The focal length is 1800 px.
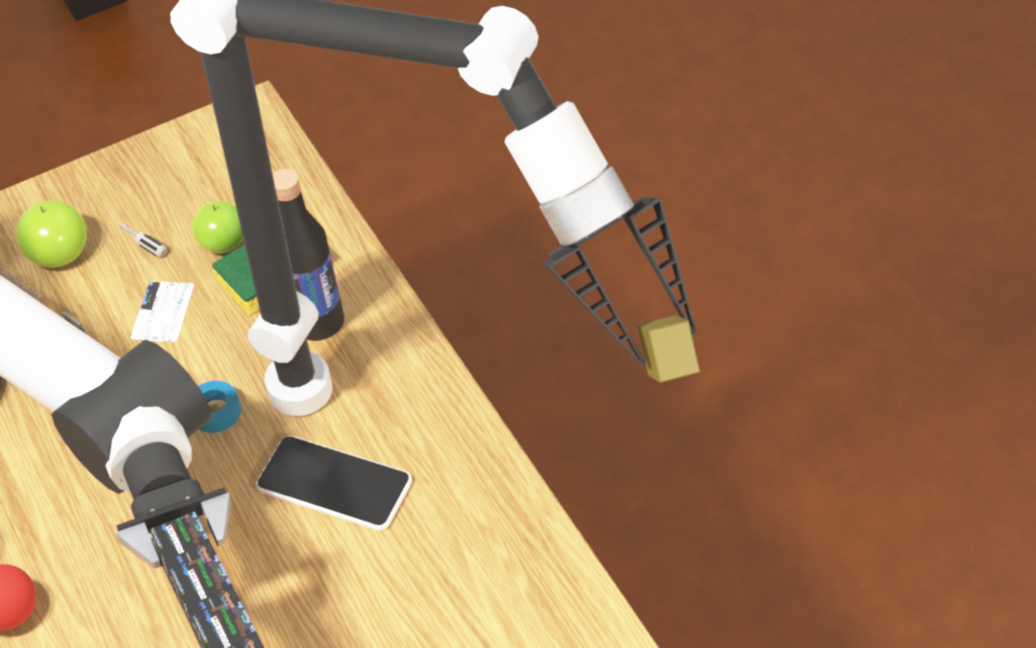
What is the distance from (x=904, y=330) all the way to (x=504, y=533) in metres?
1.290

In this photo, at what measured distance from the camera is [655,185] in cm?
318.7

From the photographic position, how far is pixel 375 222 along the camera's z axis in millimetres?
3176

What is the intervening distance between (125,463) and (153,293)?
0.404 m

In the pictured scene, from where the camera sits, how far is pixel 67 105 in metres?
3.422

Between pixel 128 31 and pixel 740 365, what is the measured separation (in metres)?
1.440

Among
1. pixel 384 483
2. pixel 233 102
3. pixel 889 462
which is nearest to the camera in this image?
pixel 233 102

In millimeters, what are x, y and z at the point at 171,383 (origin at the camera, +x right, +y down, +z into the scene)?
(-338, 58, 1757)

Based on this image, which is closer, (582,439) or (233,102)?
(233,102)

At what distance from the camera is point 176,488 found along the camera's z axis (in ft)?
5.556

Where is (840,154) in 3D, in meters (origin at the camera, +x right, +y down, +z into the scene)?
(0.574, -0.302, 3.204)

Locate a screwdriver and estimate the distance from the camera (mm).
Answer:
[147,242], 2114 mm

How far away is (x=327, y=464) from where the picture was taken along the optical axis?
1905 mm

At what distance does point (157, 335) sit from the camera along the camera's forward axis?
204.3cm

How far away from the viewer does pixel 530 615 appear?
178.3cm

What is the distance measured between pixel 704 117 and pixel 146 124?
1042 millimetres

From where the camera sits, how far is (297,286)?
6.400 ft

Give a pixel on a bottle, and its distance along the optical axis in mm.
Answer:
[309,256], 1918 mm

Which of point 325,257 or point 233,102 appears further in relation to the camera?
point 325,257
